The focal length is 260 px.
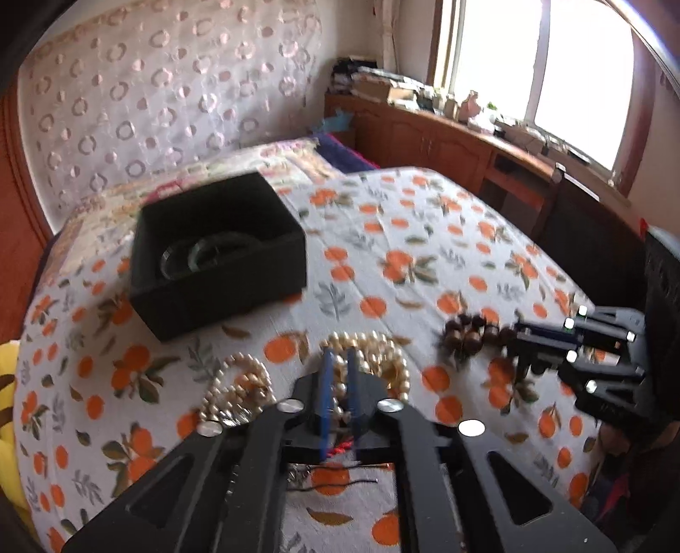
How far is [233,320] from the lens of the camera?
0.185 m

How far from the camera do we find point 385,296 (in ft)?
0.695

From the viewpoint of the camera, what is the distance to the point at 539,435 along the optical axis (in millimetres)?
131

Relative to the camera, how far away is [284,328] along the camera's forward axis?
18.5cm

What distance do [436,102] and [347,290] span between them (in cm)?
181.0

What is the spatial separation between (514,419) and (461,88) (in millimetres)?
2073

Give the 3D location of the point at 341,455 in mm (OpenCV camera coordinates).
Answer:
(1, 95, 129)

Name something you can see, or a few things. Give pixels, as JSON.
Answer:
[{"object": "limp pearl strands", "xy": [382, 353]}]

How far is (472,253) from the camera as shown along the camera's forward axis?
10.40 inches

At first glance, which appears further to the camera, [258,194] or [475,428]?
[258,194]

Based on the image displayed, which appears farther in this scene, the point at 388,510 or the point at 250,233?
the point at 250,233

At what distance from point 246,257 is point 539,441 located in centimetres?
24.7

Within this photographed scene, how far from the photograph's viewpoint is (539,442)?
0.417 feet

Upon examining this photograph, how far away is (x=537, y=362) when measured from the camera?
132 mm

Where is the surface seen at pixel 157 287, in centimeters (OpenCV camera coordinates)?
(-11.0, -0.1, 13.0)

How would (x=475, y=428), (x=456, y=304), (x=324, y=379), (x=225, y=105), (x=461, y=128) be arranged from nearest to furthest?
(x=475, y=428) → (x=324, y=379) → (x=456, y=304) → (x=461, y=128) → (x=225, y=105)

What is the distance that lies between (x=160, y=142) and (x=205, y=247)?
1.884 metres

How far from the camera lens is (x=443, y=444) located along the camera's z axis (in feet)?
0.202
